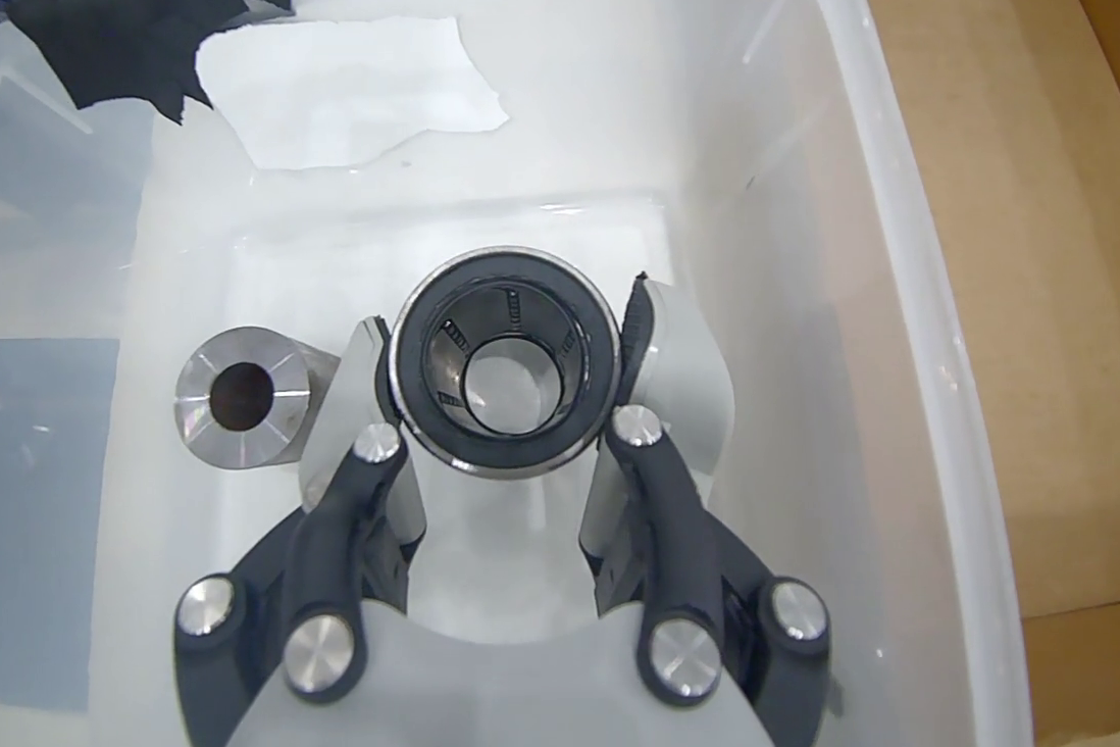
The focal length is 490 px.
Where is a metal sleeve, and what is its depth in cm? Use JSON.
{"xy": [241, 400], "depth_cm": 12.9}
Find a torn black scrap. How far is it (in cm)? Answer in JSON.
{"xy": [144, 23], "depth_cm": 10.1}
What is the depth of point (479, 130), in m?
0.145
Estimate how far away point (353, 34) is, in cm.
10.8
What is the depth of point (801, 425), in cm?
11.2
